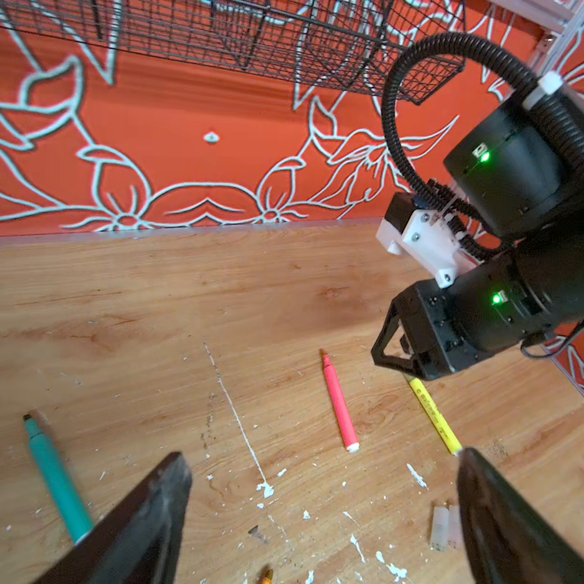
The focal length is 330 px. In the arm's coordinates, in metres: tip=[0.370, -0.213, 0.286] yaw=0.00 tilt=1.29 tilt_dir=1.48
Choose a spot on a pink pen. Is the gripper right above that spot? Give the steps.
Pink pen: pixel (350, 439)
Going straight down, the gripper lands: below the image
Error right in the image: about 0.119 m
Error up in the image: about 0.121 m
Image right, in the arm's axes = (cos(yaw), sin(yaw)) = (cos(0.00), sin(0.00)) = (1.000, 0.000)
Image up, in the arm's axes = (-sin(yaw), cos(yaw)) = (0.000, 1.000)
Move = error right * image right + error up * image up = 0.119 * (1.000, 0.000) + 0.121 * (0.000, 1.000) = (0.119, 0.121) m
New position = tip + move = (0.370, -0.213) + (0.119, 0.121) = (0.489, -0.092) m
Length of the move = sqrt(0.119^2 + 0.121^2) = 0.170 m
Lined up (within 0.02 m)? 0.170 >= 0.02, so no
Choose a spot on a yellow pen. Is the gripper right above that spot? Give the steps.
Yellow pen: pixel (444, 430)
Going straight down, the gripper lands: below the image
Error right in the image: about 0.249 m
Error up in the image: about 0.144 m
Image right, in the arm's axes = (cos(yaw), sin(yaw)) = (cos(0.00), sin(0.00)) = (1.000, 0.000)
Image up, in the arm's axes = (-sin(yaw), cos(yaw)) = (0.000, 1.000)
Move = error right * image right + error up * image up = 0.249 * (1.000, 0.000) + 0.144 * (0.000, 1.000) = (0.249, 0.144) m
New position = tip + move = (0.370, -0.213) + (0.249, 0.144) = (0.619, -0.069) m
Length of the move = sqrt(0.249^2 + 0.144^2) = 0.288 m
Lined up (within 0.02 m)? 0.288 >= 0.02, so no
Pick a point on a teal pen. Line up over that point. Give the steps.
Teal pen: pixel (64, 493)
Going straight down, the gripper lands: below the image
Error right in the image: about -0.139 m
Error up in the image: about 0.052 m
Image right, in the arm's axes = (cos(yaw), sin(yaw)) = (cos(0.00), sin(0.00)) = (1.000, 0.000)
Image up, in the arm's axes = (-sin(yaw), cos(yaw)) = (0.000, 1.000)
Move = error right * image right + error up * image up = -0.139 * (1.000, 0.000) + 0.052 * (0.000, 1.000) = (-0.139, 0.052) m
New position = tip + move = (0.370, -0.213) + (-0.139, 0.052) = (0.231, -0.161) m
Length of the move = sqrt((-0.139)^2 + 0.052^2) = 0.148 m
Lined up to begin with (within 0.02 m)? 0.148 >= 0.02, so no
